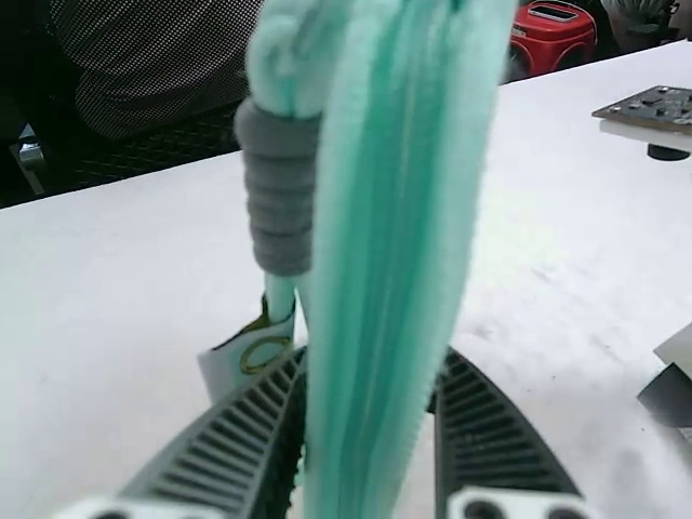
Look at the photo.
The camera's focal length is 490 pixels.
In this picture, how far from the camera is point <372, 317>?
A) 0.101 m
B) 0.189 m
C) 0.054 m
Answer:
A) 0.101 m
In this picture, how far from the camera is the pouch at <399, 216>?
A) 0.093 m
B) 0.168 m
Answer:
A) 0.093 m
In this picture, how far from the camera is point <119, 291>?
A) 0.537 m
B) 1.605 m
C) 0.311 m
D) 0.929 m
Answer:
C) 0.311 m
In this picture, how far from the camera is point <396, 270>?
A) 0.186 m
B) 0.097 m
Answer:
B) 0.097 m
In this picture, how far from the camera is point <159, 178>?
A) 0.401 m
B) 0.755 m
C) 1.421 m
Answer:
A) 0.401 m
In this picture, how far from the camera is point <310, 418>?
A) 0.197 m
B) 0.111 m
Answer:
B) 0.111 m
